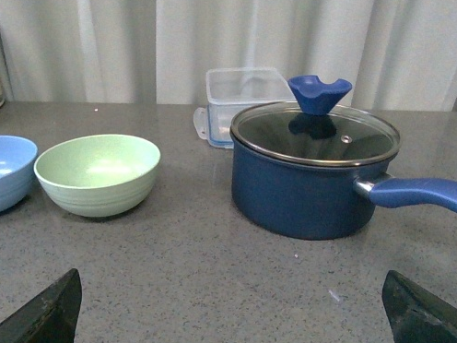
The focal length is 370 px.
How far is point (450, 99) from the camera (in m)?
0.72
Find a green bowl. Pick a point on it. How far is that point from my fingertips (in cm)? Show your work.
Where the fingertips would meet: at (223, 279), depth ≈ 10.0 cm
Green bowl: at (97, 176), depth ≈ 45.6 cm
Forward = object depth - fingertip depth = 45.6 - 10.0 = 35.6 cm
Right of the fingertips ≈ -12.9 cm
Down from the fingertips ≈ -4.8 cm
Distance = √(forward² + right² + down²) = √(35.6² + (-12.9)² + (-4.8)²) = 38.2 cm
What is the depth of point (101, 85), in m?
0.74
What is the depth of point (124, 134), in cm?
61.5
